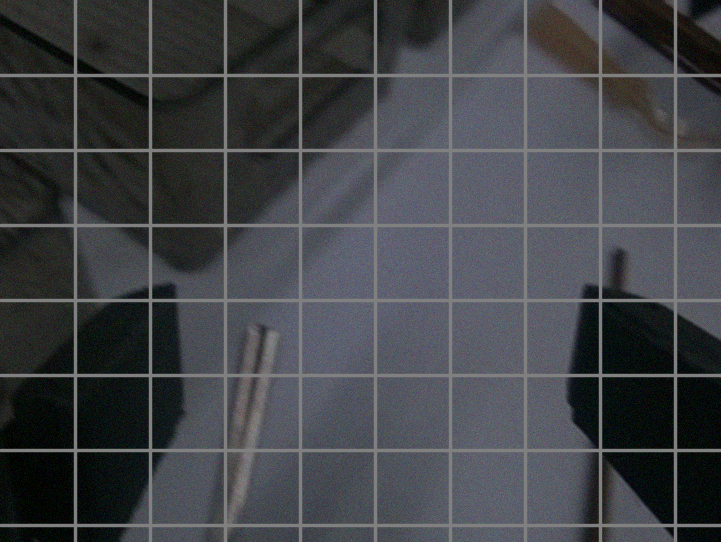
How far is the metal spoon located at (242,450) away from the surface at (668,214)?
21.9 centimetres
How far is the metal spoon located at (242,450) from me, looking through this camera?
17.1 centimetres
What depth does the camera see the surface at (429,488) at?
17.5 centimetres
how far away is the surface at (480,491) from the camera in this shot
17.7 centimetres
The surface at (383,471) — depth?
17.6 centimetres
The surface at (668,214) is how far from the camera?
26.7 centimetres
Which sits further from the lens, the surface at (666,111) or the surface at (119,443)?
the surface at (666,111)
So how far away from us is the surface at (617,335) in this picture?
8.7 centimetres
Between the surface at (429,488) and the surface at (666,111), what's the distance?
25.3 centimetres
